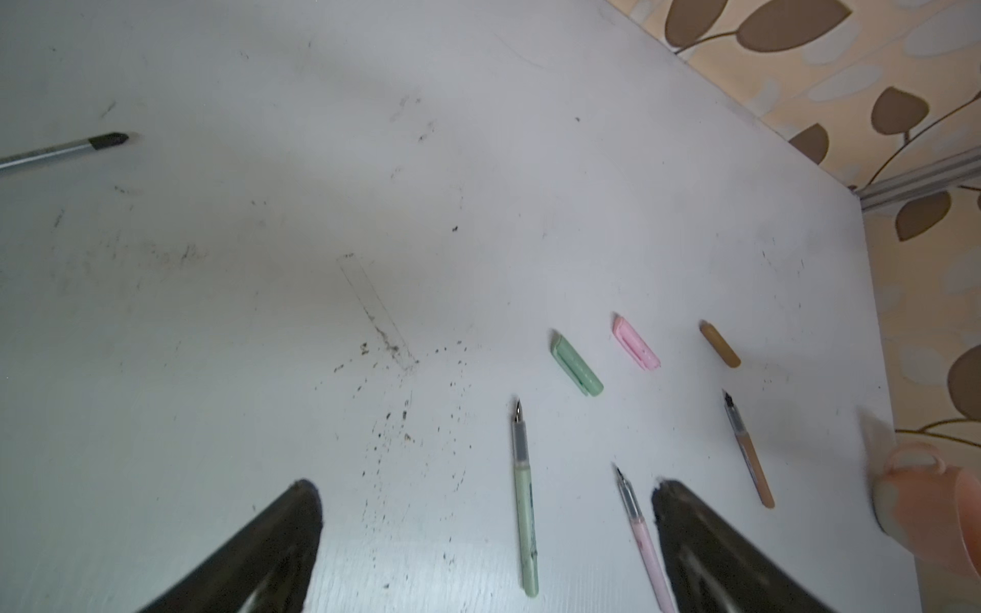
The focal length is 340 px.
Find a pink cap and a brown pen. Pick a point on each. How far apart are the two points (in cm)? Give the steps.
Pink cap: at (625, 333), depth ≈ 31.8 cm
Brown pen: at (741, 430), depth ≈ 36.4 cm
Difference across the image ≈ 17.5 cm
Depth difference = 36.4 − 31.8 = 4.6 cm
Distance = √(difference across the image² + depth difference²) = √(17.5² + 4.6²) = 18.1 cm
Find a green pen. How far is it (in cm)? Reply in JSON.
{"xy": [522, 469], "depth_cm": 25.2}
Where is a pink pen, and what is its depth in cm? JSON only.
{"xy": [638, 524], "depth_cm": 29.1}
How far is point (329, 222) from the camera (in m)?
0.233
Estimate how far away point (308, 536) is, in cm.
8.8
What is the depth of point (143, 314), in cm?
18.4
